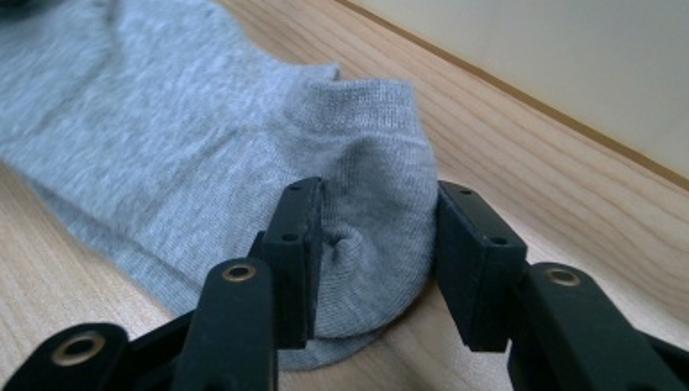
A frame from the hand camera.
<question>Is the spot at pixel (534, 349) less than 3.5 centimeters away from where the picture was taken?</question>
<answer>no</answer>
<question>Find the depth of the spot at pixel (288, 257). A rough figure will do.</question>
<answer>7 centimeters</answer>
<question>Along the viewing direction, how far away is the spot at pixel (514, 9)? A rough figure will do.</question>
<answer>11 centimeters</answer>
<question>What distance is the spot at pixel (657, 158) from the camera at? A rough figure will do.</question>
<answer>11 centimeters</answer>
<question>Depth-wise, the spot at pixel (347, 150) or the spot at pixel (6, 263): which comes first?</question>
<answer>the spot at pixel (347, 150)</answer>
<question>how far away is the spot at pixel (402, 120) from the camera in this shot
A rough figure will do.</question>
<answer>9 centimeters</answer>
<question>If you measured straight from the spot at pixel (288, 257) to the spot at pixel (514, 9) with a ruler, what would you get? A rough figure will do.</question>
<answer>10 centimeters</answer>
